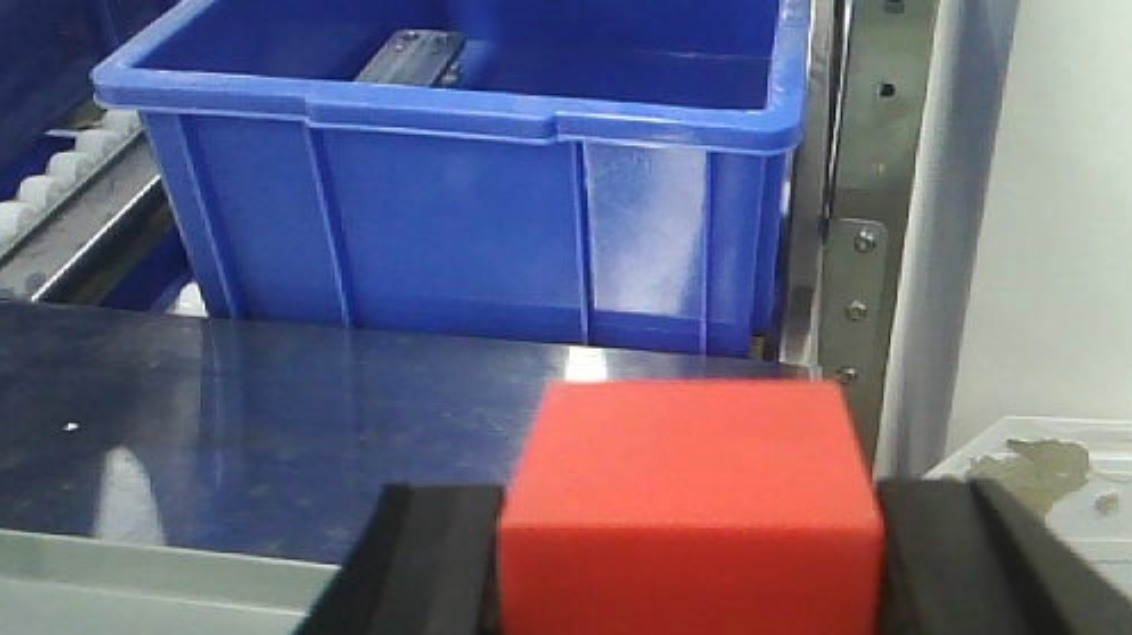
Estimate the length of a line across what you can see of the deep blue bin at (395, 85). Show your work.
Actual size ~ 34.9 cm
Edge pixels: (101, 68), (801, 109)
Size in the image = sqrt((801 - 101)**2 + (109 - 68)**2) = 701 px
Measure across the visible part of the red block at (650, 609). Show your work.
Actual size ~ 3.1 cm
Edge pixels: (504, 609), (875, 609)
Size in the image = 875 - 504 = 371 px
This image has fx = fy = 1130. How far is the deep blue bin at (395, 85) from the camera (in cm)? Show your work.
Depth = focal length * actual size / size in the image = 1130 * 34.9 / 701 = 56.3 cm
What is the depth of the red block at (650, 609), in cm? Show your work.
Depth = focal length * actual size / size in the image = 1130 * 3.1 / 371 = 9.4 cm
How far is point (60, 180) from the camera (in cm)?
81.8
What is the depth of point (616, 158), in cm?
55.2
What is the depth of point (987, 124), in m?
0.793
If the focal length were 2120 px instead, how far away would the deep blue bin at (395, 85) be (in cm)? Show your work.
Depth = focal length * actual size / size in the image = 2120 * 34.9 / 701 = 105.5 cm
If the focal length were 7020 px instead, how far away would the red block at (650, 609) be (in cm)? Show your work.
Depth = focal length * actual size / size in the image = 7020 * 3.1 / 371 = 58.7 cm
